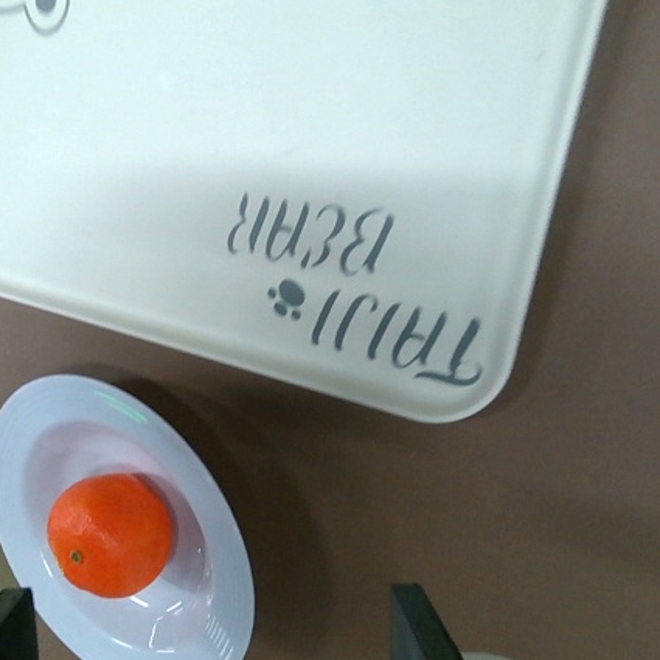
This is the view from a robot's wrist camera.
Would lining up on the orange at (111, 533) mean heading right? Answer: no
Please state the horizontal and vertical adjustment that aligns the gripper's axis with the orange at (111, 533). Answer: Go 0.068 m to the left and 0.050 m down.
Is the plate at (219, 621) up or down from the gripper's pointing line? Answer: To aim directly at the plate at (219, 621), the end effector must shift, in its own frame, down.
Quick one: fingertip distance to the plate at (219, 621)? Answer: About 0.200 m.
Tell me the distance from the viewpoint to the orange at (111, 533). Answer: Looks like 0.339 m.
